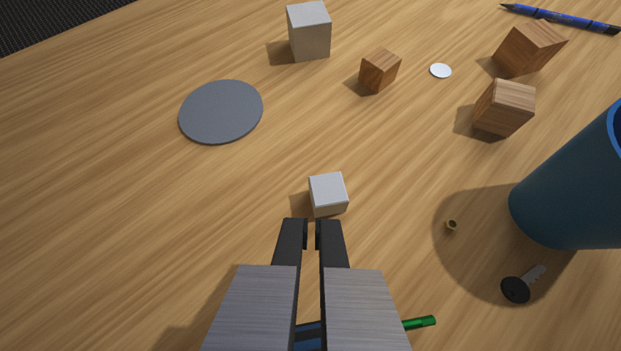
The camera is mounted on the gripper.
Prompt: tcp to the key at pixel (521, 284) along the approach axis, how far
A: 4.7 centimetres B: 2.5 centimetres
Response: B

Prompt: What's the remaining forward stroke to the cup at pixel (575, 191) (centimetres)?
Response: 1.5 centimetres

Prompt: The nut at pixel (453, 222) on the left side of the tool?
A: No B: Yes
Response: A

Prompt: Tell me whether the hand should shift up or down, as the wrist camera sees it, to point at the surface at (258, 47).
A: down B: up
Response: B

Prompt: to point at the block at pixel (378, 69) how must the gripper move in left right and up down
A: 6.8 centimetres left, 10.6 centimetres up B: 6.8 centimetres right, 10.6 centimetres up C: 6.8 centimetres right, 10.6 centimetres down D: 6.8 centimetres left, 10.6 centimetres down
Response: B

